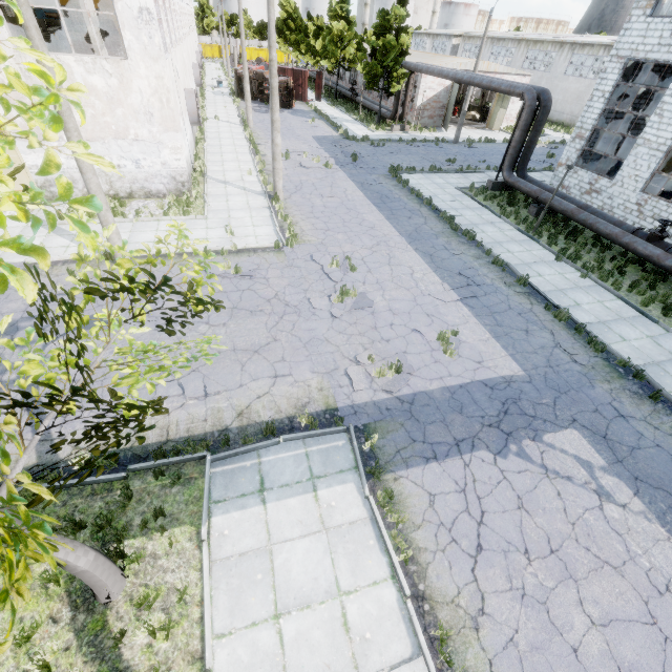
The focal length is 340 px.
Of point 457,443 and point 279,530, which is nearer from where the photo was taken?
point 279,530

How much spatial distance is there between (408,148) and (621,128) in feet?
45.9

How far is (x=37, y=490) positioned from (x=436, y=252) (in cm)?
1481

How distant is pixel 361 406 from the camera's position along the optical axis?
27.2ft

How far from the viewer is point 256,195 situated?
18.0 meters

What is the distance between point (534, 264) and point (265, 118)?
30390 millimetres

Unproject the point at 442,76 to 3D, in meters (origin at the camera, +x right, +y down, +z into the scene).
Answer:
(7.77, -18.94, 24.48)

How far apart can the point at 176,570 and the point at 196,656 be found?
121 centimetres

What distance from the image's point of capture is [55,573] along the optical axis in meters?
5.27

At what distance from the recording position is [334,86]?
46.8 metres

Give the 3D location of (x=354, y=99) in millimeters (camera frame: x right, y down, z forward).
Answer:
(2208, -28452, 40375)

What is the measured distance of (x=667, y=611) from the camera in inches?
223

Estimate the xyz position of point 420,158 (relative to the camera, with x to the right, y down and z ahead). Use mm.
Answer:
(6596, -13888, 26219)

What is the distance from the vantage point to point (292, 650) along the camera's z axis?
4965 mm

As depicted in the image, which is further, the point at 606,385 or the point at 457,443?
the point at 606,385

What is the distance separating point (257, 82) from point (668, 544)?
4799 centimetres

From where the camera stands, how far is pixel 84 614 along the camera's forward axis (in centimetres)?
509

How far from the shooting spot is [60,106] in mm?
1514

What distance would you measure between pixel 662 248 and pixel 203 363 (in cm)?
1845

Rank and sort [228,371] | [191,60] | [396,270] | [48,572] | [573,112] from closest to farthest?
[48,572] → [228,371] → [396,270] → [191,60] → [573,112]

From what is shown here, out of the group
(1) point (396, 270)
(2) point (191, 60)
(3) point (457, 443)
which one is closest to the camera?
(3) point (457, 443)

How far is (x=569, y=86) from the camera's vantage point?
41.1 metres

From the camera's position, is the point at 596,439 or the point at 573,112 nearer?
the point at 596,439
